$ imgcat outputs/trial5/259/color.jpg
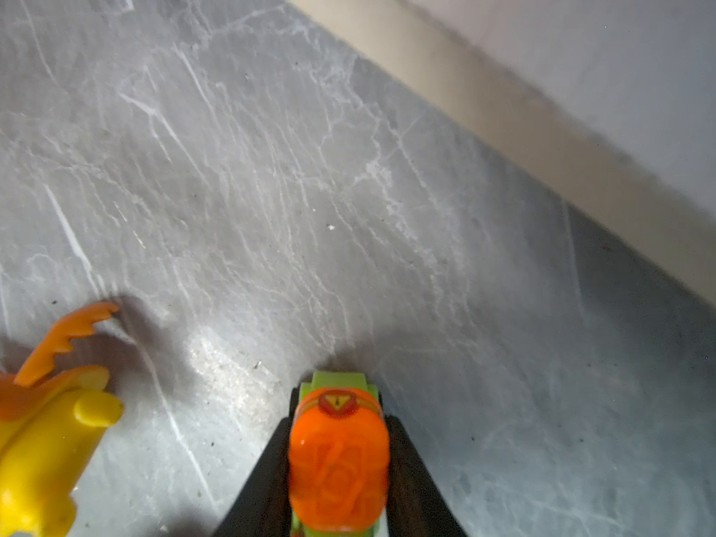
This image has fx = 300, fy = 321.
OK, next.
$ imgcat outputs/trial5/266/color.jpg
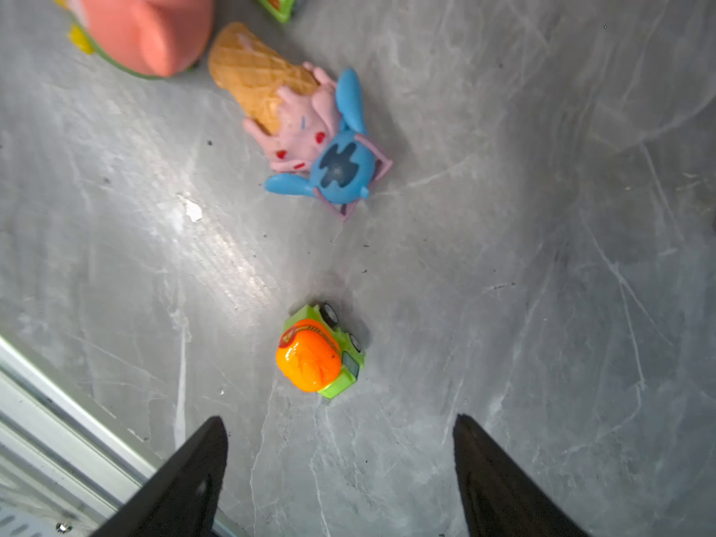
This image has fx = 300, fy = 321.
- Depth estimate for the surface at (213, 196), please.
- 14.2 centimeters
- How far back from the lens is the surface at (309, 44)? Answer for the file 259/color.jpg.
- 9.9 centimeters
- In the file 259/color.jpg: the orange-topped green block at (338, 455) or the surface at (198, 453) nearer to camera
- The orange-topped green block at (338, 455)
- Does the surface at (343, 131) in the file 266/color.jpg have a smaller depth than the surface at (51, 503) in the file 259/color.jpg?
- No
